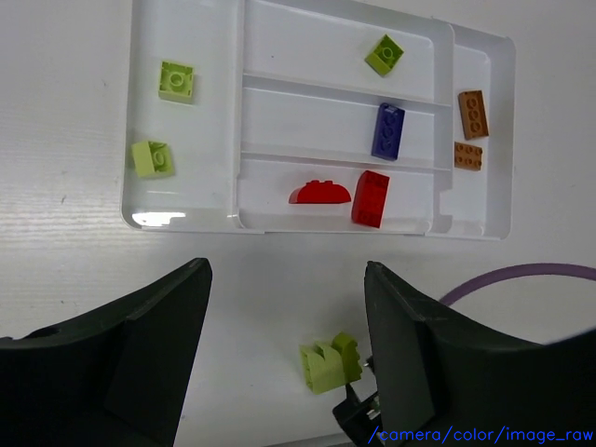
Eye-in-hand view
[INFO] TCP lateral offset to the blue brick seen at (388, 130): 11.5 centimetres right.
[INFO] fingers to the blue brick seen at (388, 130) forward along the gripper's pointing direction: 29.6 centimetres.
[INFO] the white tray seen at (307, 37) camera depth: 42.4 centimetres.
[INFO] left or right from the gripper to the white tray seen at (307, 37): Right.
